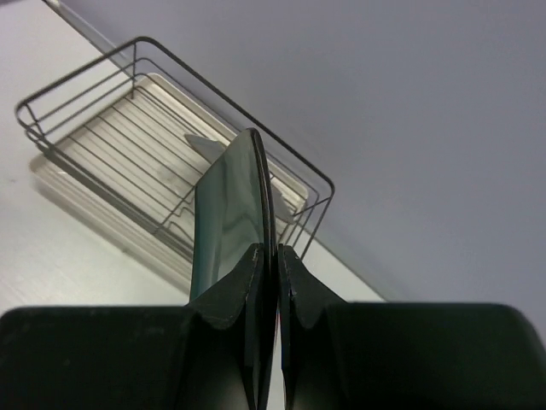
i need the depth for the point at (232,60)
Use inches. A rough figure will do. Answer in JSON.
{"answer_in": 22}

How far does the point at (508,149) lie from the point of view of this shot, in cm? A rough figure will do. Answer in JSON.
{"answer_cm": 42}

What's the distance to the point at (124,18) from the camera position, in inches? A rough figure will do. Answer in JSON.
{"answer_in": 24}

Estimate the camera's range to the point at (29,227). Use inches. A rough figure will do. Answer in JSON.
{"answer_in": 18}

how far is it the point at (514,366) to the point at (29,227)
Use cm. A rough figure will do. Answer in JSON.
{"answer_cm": 57}

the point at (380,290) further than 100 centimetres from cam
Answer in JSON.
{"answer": false}

